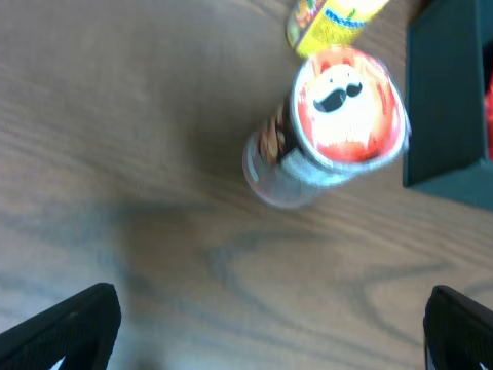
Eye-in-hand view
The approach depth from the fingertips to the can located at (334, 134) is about 10 centimetres.
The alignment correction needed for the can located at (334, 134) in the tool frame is 3 centimetres to the right and 2 centimetres up.
